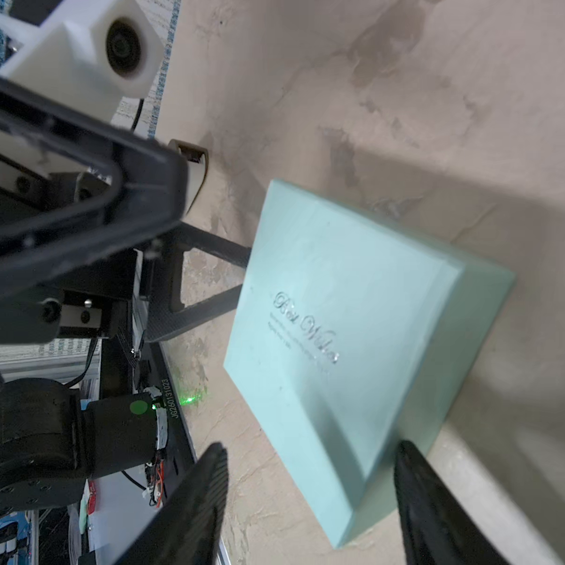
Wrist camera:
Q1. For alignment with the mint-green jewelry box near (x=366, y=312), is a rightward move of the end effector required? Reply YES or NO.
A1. YES

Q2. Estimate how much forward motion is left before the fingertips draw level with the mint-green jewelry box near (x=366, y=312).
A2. Approximately 2.4 cm.

